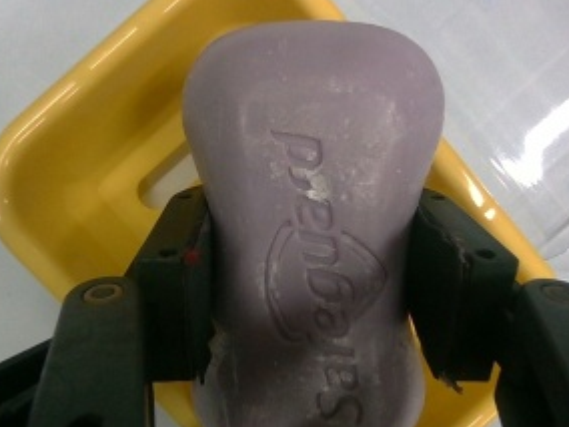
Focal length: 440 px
Find which of the yellow soap dish near (57,167) and the purple soap bar near (313,215) lies farther from the camera. Answer: The yellow soap dish, by depth.
Checking: how far is the spot at pixel (527,365) from my camera right now? Roughly is fine. Answer: 3 inches, roughly.
What depth does the camera see the spot at pixel (521,21) at? Roughly is fine. Answer: Looks like 5 inches.
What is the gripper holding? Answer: A purple bar of soap
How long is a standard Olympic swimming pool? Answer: 50 metres
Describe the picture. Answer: A black gripper holds a purple bar of soap over a yellow dish, with clear plastic beside it.
